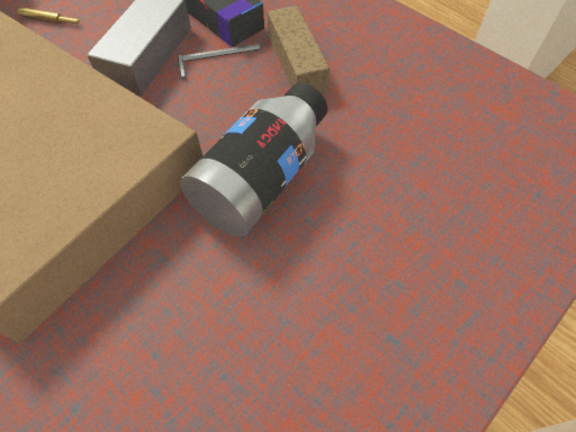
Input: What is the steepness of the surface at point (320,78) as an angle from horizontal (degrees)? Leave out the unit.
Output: 90
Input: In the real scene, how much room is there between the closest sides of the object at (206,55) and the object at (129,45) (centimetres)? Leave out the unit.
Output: 0.7
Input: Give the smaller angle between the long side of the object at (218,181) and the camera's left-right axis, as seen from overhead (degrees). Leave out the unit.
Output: 56
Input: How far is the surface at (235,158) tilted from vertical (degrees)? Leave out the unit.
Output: 85
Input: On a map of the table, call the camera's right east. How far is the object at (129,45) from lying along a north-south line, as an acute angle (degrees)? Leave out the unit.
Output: 20
